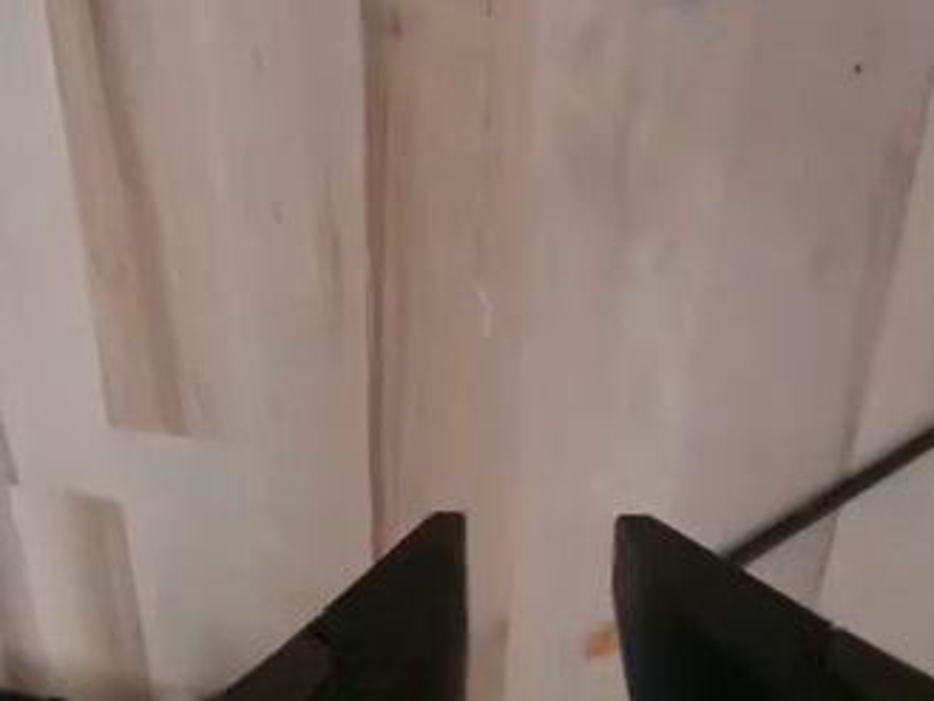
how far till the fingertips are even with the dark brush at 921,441 approximately 13.1 centimetres
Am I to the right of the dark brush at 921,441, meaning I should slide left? no
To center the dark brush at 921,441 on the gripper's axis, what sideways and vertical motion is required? 11.3 centimetres right, 3.8 centimetres down
